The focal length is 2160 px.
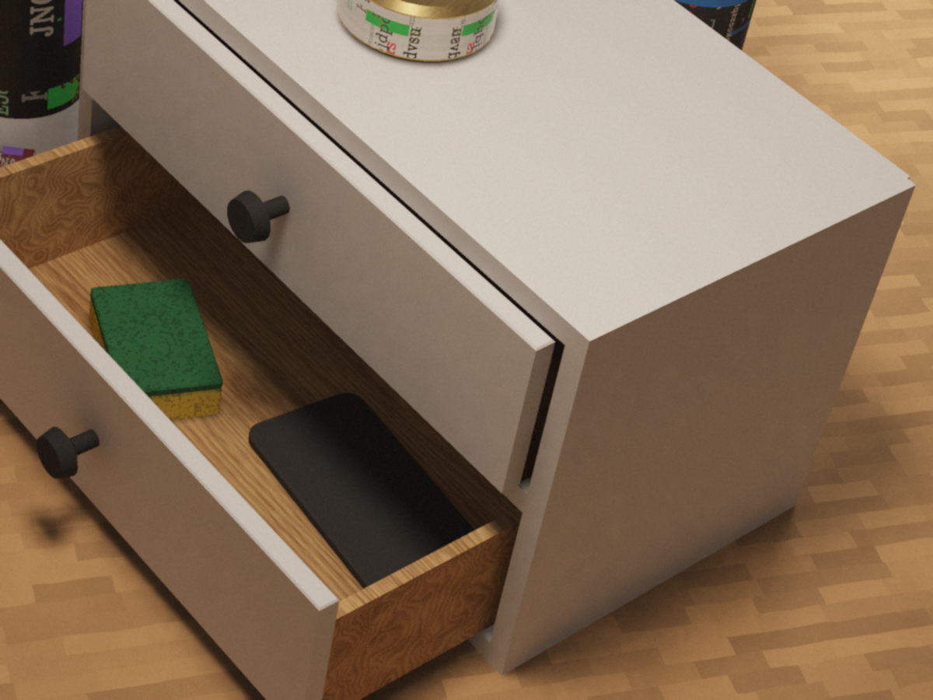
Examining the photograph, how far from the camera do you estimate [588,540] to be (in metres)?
1.12

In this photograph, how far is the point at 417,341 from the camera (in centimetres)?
107.5

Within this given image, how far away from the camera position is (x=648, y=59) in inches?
45.76

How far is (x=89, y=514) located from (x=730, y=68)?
1.398ft

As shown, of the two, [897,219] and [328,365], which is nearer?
[897,219]

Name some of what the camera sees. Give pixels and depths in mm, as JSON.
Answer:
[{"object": "phone", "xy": [358, 485], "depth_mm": 1200}]

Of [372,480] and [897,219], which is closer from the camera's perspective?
[897,219]

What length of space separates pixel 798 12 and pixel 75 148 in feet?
2.15

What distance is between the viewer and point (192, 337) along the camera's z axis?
1239mm

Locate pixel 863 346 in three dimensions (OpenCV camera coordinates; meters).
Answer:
(0.256, -0.002, 1.394)

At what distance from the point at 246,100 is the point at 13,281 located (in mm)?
161

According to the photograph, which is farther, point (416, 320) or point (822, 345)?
point (822, 345)

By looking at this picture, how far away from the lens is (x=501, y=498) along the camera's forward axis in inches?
48.08

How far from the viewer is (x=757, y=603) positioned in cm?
121.5

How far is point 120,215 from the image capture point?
132.6 centimetres

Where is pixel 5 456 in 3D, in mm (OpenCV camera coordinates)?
(-258, 60, 1208)

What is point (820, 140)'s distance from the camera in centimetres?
113.2

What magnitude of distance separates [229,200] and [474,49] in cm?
15.7
